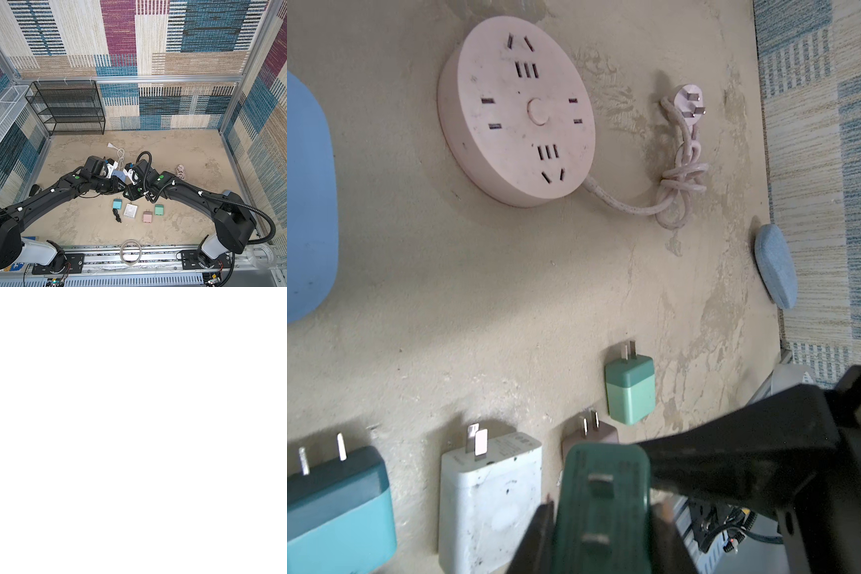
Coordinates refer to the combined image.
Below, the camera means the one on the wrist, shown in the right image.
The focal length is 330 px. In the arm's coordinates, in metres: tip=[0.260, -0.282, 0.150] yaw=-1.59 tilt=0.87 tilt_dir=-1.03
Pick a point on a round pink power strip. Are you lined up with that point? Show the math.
Round pink power strip: pixel (517, 110)
Spot straight below the gripper: (605, 477)
Error right in the picture ≈ 0.038 m (as if seen from straight overhead; perspective puts the point's pixel left of the landing spot)
Error up in the picture ≈ 0.142 m
Picture right, in the arm's axes = (cos(yaw), sin(yaw)) = (cos(-1.59), sin(-1.59)) = (-0.019, -1.000)
Picture up, in the arm's axes = (-sin(yaw), cos(yaw)) = (1.000, -0.019)
Move = error right × picture right + error up × picture up = 0.038 × (-0.019, -1.000) + 0.142 × (1.000, -0.019) = (0.141, -0.041) m
Target = tip + move = (0.260, -0.282) + (0.141, -0.041) = (0.401, -0.323) m
Length of the move = √(0.141² + (-0.041)²) = 0.147 m
Lined up (within 0.02 m)? 0.147 ≥ 0.02, so no
